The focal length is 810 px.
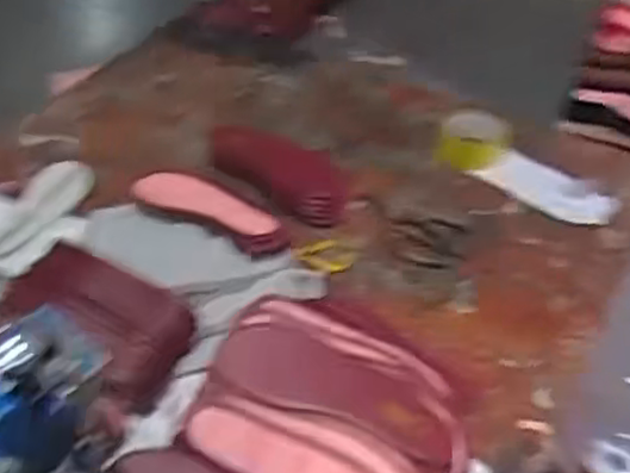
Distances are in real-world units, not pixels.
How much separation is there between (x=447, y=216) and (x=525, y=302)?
179mm

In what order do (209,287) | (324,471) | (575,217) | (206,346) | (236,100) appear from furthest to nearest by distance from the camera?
1. (236,100)
2. (575,217)
3. (209,287)
4. (206,346)
5. (324,471)

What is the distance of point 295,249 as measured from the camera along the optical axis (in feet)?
3.57

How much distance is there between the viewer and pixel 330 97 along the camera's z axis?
141.9 centimetres

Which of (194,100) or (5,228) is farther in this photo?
(194,100)

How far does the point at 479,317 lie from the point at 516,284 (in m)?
0.08

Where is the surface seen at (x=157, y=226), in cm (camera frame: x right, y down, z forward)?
(-21.4, -1.3, 108.6)

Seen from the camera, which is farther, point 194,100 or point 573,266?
point 194,100

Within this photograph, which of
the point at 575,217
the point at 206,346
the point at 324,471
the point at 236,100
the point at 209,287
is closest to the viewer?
the point at 324,471

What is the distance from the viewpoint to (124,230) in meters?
1.09

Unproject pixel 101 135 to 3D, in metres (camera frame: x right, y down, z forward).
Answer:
(-0.347, -0.165, 1.284)

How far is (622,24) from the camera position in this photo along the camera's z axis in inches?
96.14

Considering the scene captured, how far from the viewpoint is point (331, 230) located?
1.14 m

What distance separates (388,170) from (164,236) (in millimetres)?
367

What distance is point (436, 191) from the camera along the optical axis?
121.4 cm

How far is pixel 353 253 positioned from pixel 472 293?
159mm

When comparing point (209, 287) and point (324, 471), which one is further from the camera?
point (209, 287)

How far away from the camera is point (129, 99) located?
1.47 meters

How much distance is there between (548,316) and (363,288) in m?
0.22

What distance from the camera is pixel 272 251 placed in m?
1.08

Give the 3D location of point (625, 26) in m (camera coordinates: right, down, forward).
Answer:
(0.882, -0.604, 2.443)

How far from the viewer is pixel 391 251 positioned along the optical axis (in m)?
1.11

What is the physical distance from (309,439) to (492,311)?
382mm
